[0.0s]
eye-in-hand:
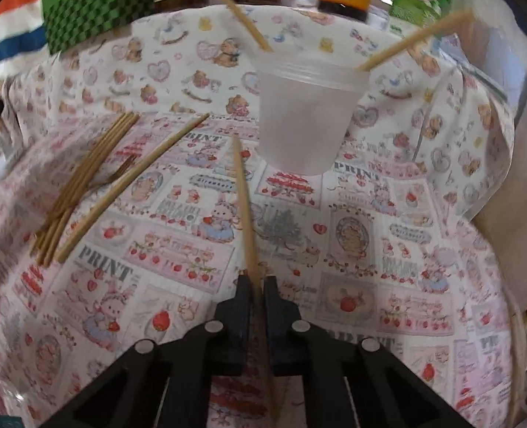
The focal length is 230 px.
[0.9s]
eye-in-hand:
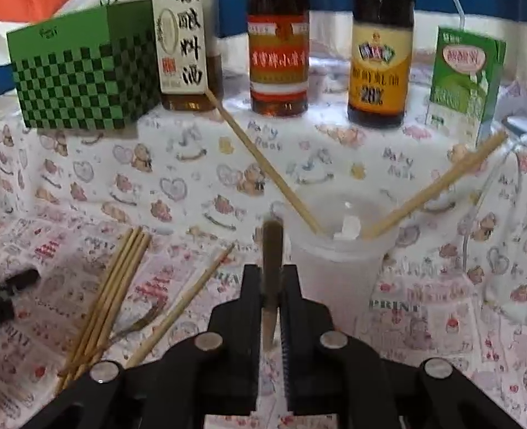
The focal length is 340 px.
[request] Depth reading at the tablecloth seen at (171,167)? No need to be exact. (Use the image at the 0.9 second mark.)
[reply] 361 millimeters.
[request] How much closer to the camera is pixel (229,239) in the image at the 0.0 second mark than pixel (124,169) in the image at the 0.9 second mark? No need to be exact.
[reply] 228 millimeters.
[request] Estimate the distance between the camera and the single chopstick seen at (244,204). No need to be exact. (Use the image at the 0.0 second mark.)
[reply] 170 millimeters.
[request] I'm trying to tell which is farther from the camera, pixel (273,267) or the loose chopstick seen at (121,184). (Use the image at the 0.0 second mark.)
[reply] The loose chopstick seen at (121,184).
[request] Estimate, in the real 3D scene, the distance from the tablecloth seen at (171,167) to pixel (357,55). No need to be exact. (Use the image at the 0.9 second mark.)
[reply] 224 millimeters.
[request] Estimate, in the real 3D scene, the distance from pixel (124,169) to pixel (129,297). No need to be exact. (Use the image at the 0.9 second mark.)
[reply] 151 millimeters.
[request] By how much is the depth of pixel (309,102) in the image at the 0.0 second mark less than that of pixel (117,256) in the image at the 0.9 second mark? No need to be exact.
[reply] 229 millimeters.
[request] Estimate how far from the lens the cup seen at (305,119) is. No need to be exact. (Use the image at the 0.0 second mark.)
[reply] 154 millimeters.
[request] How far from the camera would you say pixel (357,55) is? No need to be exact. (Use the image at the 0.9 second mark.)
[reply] 276 millimeters.
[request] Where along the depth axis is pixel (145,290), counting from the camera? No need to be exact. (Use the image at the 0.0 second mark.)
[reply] 119 millimeters.
